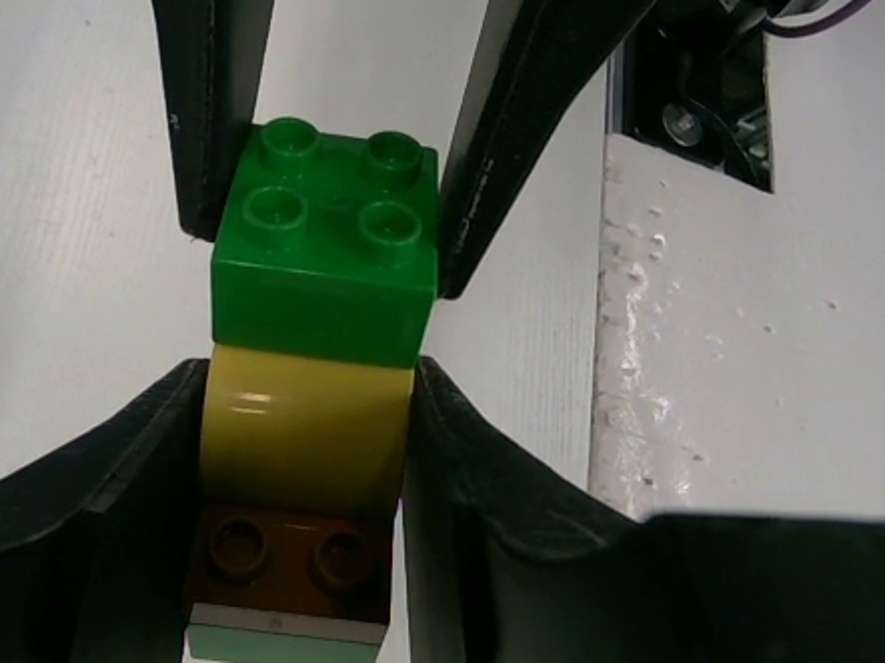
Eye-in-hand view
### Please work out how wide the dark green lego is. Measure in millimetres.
30

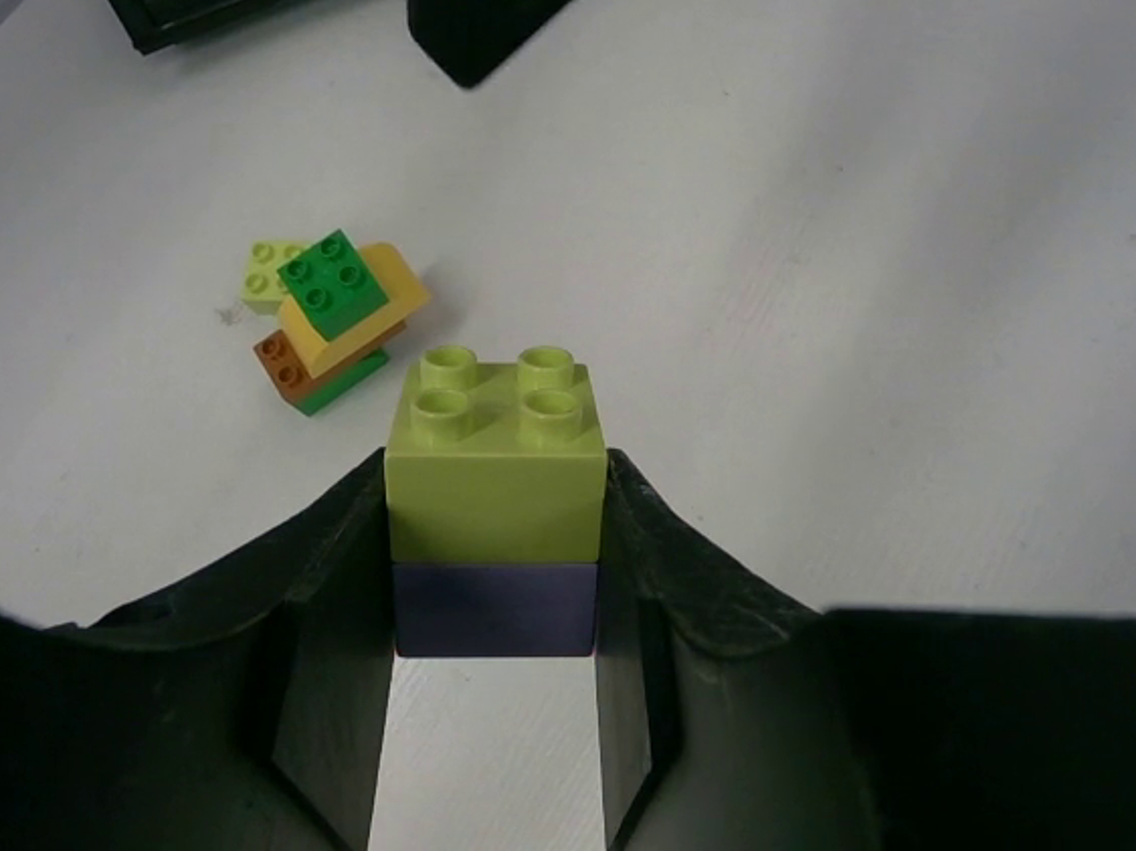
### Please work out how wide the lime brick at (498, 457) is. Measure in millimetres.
30

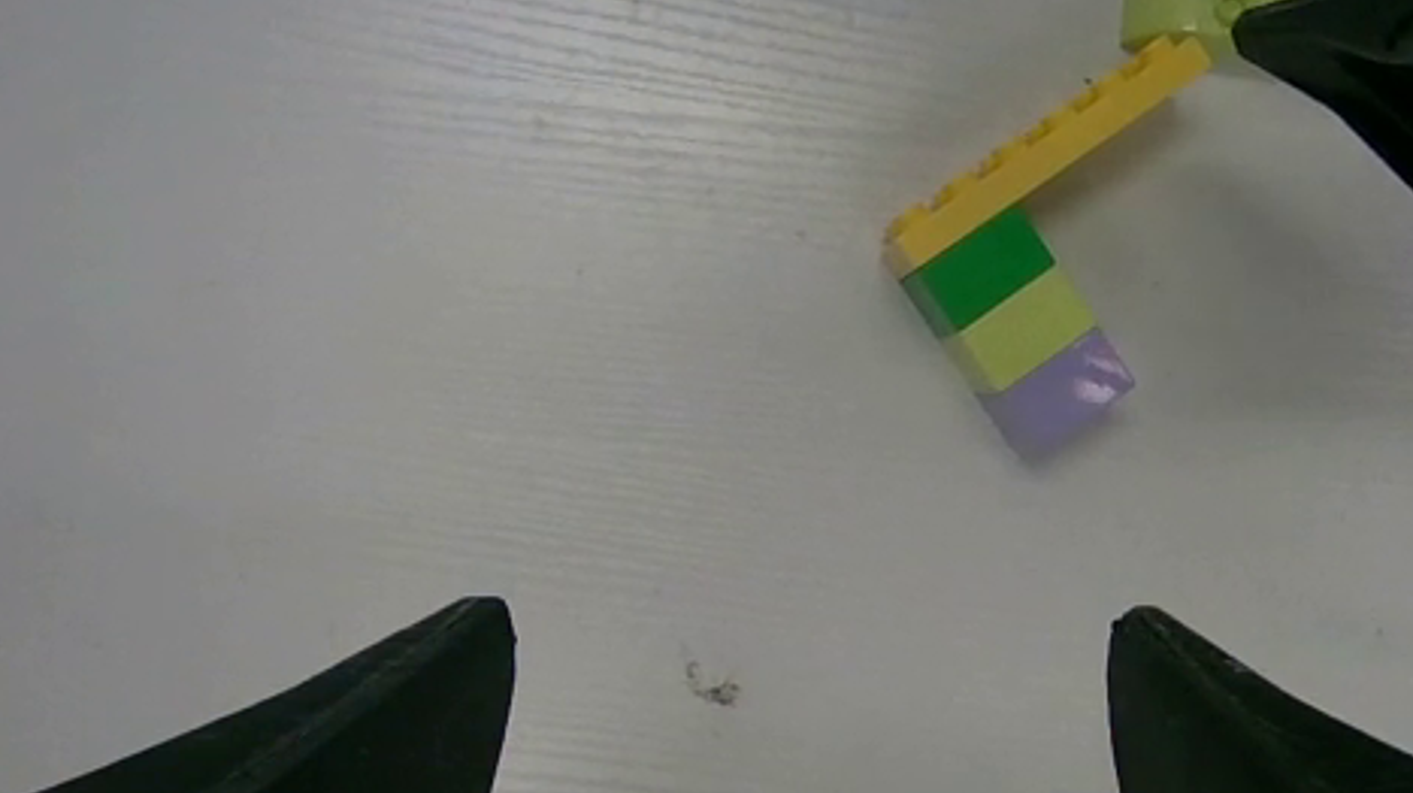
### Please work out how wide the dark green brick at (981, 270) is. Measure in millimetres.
18

